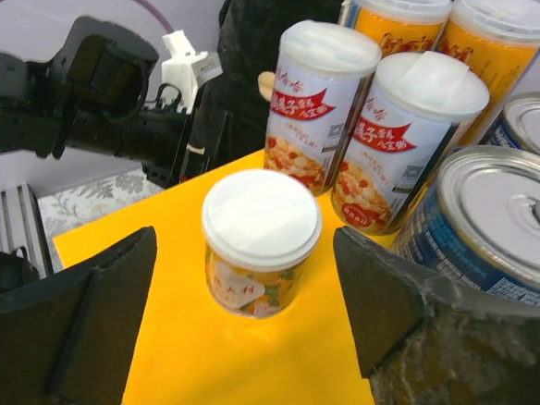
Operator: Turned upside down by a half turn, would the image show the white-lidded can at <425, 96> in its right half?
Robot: no
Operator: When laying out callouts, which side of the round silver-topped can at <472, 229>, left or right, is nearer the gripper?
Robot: left
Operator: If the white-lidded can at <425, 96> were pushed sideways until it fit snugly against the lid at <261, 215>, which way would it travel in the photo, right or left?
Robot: left
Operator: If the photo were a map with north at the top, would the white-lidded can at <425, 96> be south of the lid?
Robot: no
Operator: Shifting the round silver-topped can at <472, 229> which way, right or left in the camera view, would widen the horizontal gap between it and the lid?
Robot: right
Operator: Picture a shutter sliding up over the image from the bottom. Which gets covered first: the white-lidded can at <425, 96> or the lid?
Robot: the lid
